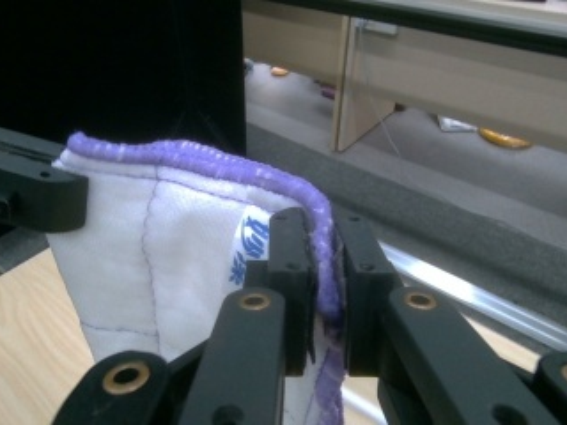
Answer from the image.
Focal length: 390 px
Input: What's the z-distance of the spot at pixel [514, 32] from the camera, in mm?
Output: 810
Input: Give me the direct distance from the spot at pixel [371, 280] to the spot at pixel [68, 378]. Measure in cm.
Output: 44.5
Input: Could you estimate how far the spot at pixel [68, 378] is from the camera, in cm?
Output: 40.6
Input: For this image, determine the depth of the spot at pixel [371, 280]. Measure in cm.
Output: 7.6
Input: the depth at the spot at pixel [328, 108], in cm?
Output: 220.6
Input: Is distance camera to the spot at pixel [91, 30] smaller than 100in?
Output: Yes
